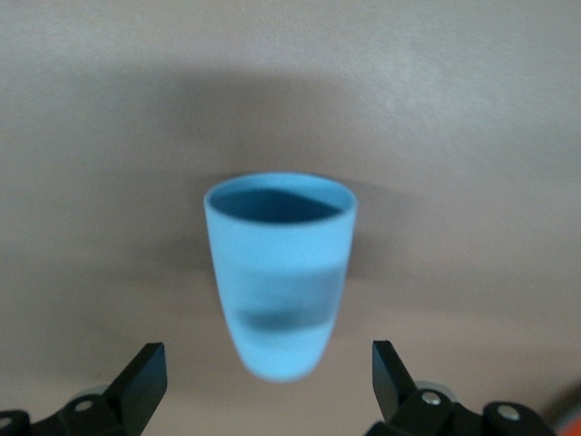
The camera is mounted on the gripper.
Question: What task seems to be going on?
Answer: Picking up or placing a cup

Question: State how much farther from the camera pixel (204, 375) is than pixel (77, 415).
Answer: 171 mm

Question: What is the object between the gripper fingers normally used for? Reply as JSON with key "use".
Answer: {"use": "holding drinks"}

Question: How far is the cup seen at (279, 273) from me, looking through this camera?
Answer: 159 mm

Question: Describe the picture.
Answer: A light blue cup is in front of two black gripper fingers, against a plain greyish-beige surface with soft shadows, with a bit of something red at the bottom-right corner.

